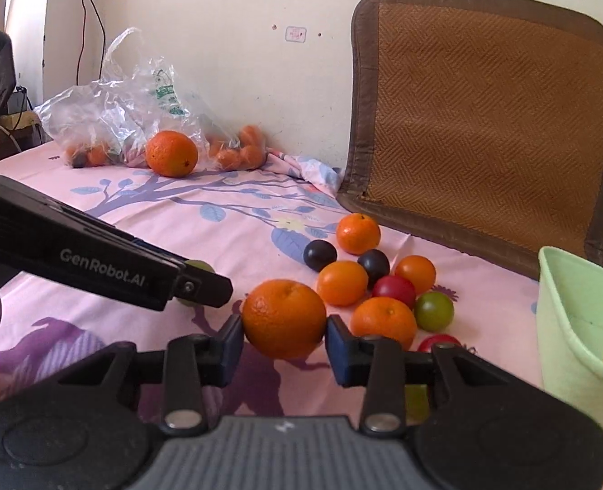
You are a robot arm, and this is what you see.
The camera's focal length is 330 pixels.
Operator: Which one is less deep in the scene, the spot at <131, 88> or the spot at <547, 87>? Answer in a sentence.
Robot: For the spot at <131, 88> versus the spot at <547, 87>, closer to the camera is the spot at <547, 87>.
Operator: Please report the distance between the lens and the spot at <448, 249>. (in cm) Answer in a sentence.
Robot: Seen from the camera, the spot at <448, 249> lies at a depth of 33.5 cm.
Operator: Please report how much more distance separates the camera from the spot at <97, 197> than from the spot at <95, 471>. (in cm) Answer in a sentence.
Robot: Along the optical axis, the spot at <97, 197> is offset behind the spot at <95, 471> by 29.2 cm.
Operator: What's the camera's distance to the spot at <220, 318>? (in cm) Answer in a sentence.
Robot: In this image, the depth of the spot at <220, 318> is roughly 19.8 cm.
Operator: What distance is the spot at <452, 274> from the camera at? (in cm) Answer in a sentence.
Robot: From the lens, the spot at <452, 274> is about 28.5 cm away.
